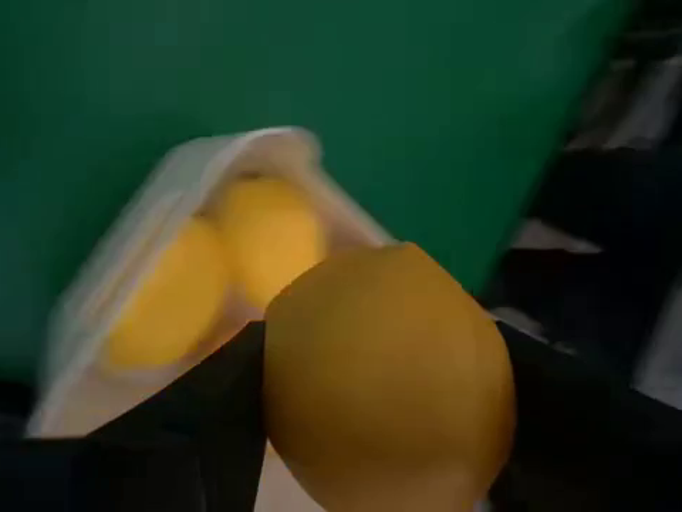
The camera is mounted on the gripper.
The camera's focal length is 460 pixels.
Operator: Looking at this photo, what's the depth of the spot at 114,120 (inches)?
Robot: 8.0 inches
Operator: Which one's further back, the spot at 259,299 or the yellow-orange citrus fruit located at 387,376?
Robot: the spot at 259,299
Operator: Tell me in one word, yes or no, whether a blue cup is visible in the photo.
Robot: No
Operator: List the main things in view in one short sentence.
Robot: There are several round yellow-orange objects, a pale container, a green surface and dark gripper parts.
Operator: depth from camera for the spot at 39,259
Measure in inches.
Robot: 8.0 inches
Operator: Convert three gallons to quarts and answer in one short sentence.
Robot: Three gallons equals twelve quarts.
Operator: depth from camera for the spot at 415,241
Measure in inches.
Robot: 13.3 inches
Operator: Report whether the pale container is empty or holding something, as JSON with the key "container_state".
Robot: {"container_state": "holding something"}
